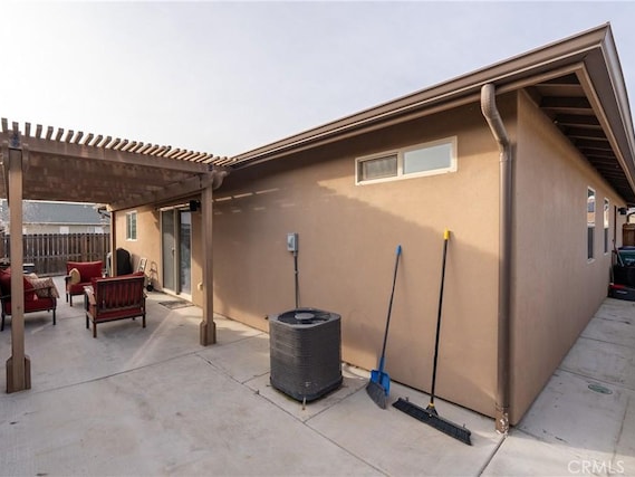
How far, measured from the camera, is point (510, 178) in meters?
2.76

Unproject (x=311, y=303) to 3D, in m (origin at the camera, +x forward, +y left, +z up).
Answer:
(4.58, 0.09, -0.92)

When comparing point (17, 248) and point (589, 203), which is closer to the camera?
point (17, 248)

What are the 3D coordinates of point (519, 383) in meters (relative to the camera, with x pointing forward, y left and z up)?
(2.93, -1.77, -1.28)

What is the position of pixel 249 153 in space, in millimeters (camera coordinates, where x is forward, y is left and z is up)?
(4857, 1044, 1292)

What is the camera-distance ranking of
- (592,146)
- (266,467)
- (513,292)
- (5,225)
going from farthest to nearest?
(5,225)
(592,146)
(513,292)
(266,467)

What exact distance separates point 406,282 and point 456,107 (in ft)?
5.82

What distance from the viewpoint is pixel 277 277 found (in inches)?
203

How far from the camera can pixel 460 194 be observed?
10.2 ft

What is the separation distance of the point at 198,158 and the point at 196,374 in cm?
289

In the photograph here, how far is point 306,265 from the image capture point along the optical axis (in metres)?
4.64

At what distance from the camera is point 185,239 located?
25.5 feet

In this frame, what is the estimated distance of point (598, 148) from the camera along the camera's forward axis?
193 inches

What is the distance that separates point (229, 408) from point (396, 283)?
2.11 m

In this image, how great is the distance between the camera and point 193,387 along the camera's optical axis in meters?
3.45

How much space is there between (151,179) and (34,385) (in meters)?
3.44

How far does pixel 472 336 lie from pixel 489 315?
26cm

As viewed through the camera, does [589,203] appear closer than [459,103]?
No

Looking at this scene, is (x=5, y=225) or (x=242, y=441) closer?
(x=242, y=441)

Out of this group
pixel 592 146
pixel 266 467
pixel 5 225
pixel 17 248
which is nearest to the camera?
pixel 266 467

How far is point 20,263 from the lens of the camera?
11.1ft

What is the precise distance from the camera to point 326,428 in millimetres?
2763

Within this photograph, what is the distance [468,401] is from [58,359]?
16.3ft
